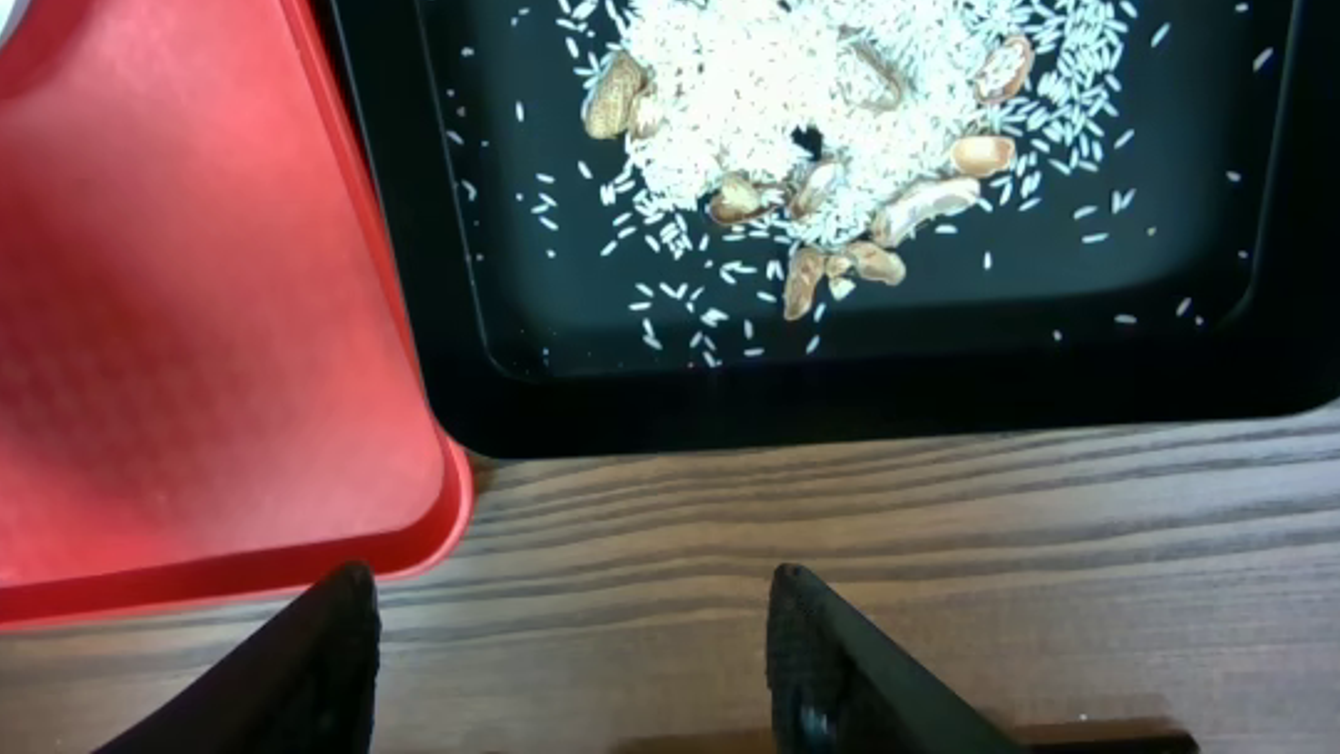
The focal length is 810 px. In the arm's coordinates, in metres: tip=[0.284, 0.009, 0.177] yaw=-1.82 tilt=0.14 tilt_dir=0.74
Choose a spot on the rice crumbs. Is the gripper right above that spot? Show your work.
Rice crumbs: at (827, 63)
Going straight down, the gripper lands at: (639, 223)
Gap right in the image ~ 0.053 m
Gap up in the image ~ 0.052 m
Image right, in the arm's axes = (cos(yaw), sin(yaw)) = (cos(-1.82), sin(-1.82)) = (-0.247, -0.969)
Image up, in the arm's axes = (-sin(yaw), cos(yaw)) = (0.969, -0.247)
Move = gap right * image right + gap up * image up = 0.053 * (-0.247, -0.969) + 0.052 * (0.969, -0.247) = (0.037, -0.064) m
Goal = tip + move = (0.284, 0.009) + (0.037, -0.064) = (0.321, -0.055) m
Length of the move = sqrt(0.037**2 + (-0.064)**2) = 0.074 m
Lined up (within 0.02 m)? 0.074 >= 0.02, so no
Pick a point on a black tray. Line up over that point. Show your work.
Black tray: at (1274, 333)
Going straight down, the gripper lands at: (639, 223)
Gap right in the image ~ 0.194 m
Gap up in the image ~ -0.025 m
Image right, in the arm's axes = (cos(yaw), sin(yaw)) = (cos(-1.82), sin(-1.82)) = (-0.247, -0.969)
Image up, in the arm's axes = (-sin(yaw), cos(yaw)) = (0.969, -0.247)
Move = gap right * image right + gap up * image up = 0.194 * (-0.247, -0.969) + (-0.025) * (0.969, -0.247) = (-0.072, -0.182) m
Goal = tip + move = (0.284, 0.009) + (-0.072, -0.182) = (0.212, -0.173) m
Length of the move = sqrt((-0.072)**2 + (-0.182)**2) = 0.196 m
Lined up before the move (within 0.02 m)? 0.196 >= 0.02, so no
